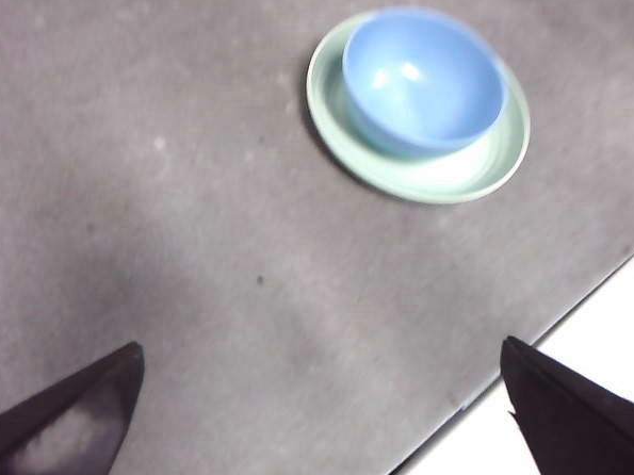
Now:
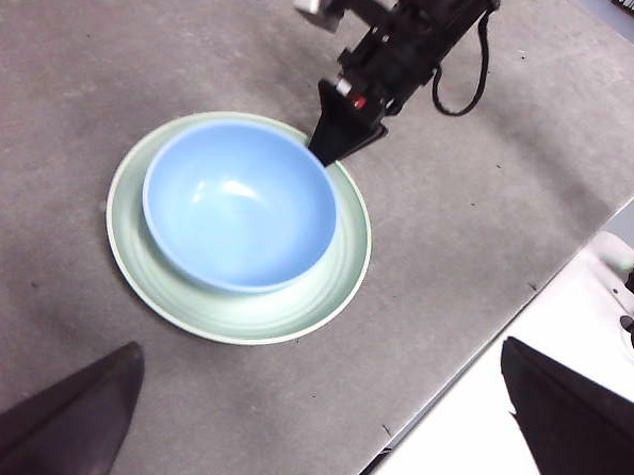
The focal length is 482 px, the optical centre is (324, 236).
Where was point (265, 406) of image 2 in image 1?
[324, 365]
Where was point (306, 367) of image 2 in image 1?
[367, 327]
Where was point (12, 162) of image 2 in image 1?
[65, 94]
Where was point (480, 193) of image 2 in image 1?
[571, 138]
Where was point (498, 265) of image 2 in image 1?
[587, 223]
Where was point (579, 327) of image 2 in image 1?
out of view
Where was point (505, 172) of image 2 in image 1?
[603, 113]
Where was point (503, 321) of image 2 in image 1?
[588, 286]
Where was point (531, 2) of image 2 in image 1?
out of view
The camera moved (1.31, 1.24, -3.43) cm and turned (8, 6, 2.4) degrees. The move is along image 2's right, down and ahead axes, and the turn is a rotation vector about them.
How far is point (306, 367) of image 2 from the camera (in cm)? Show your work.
Match in image 1: (367, 327)
Lens distortion: small
Corrected for the turn = (367, 327) rotated by (-8, -6, -2.4) degrees = (322, 398)
Disparity in y = 398 - 367 = 31 px
Pixels from centre = 398 - 236 = 162 px
Depth = (focal length × move down - pixels from centre × move ahead) / disparity = (482 × 1.24 - 162 × (-3.43)) / 31 = (597.68 - (-555.66)) / 31 = 1153.34 / 31 = 37.2 cm
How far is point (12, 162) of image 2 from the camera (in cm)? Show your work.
Match in image 1: (65, 94)
Lens distortion: small
Corrected for the turn = (65, 94) rotated by (-8, -6, -2.4) degrees = (0, 170)
Disparity in x = 0 - 12 = -12 px
Pixels from centre = 0 - 324 = -324 px
Depth = (focal length × move right - pixels from centre × move ahead) / disparity = (482 × 1.31 - (-324) × (-3.43)) / (-12) = (631.42 - 1111.32) / (-12) = -479.9 / (-12) = 40.0 cm
